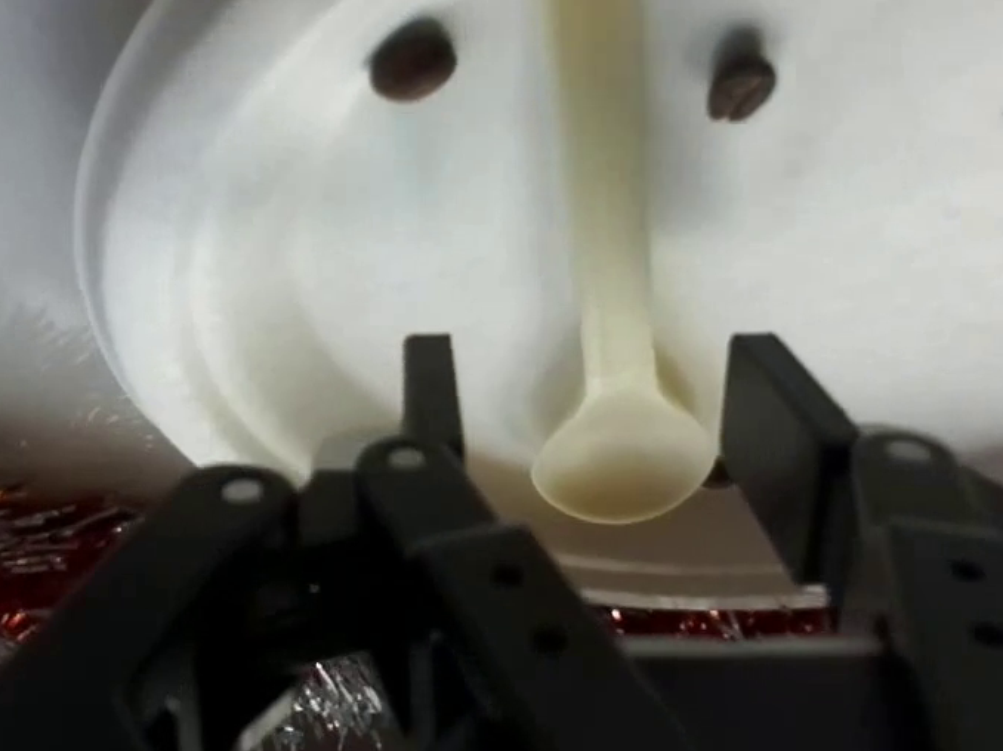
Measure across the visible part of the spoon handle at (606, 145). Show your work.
Physical span ≈ 1.1 cm
Endpoints: (563, 150), (644, 141)
Apparent span = √((644 - 563)² + (150 - 141)²) = 81 px
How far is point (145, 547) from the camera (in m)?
0.11
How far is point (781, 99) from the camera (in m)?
0.14
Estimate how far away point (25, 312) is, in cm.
19.6
